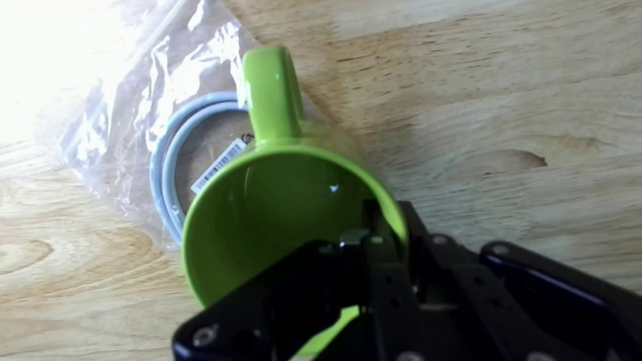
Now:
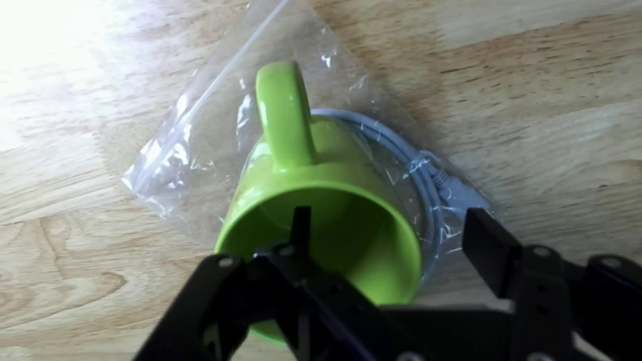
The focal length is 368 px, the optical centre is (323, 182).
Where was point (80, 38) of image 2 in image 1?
[13, 17]
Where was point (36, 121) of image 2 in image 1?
out of view
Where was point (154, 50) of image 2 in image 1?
[79, 31]
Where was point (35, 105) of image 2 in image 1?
out of view
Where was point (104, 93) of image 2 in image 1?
[34, 68]
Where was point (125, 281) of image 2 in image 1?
[52, 249]
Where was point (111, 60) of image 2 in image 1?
[40, 38]
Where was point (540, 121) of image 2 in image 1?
[428, 110]
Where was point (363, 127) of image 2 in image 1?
hidden
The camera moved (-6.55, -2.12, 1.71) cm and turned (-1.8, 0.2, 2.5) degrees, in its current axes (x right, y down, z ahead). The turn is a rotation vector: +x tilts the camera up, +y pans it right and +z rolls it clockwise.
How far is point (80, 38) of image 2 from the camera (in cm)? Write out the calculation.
Match in image 1: (13, 17)
Lens distortion: small
Without the rotation = (13, 17) rotated by (1.8, -0.2, -2.5) degrees = (-1, 16)
Shift in x = -1 - 80 = -81 px
Pixels from centre = -1 - 323 = -324 px
Depth = (focal length × move right - pixels from centre × move ahead) / shift = (368 × (-6.55) - (-324) × 1.71) / (-81) = (-2410.4 - (-554.04)) / (-81) = -1856.36 / (-81) = 22.9 cm
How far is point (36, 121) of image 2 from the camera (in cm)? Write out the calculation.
Match in image 1: out of view, so can't triangulate
Estimated depth ≈ 24.7 cm
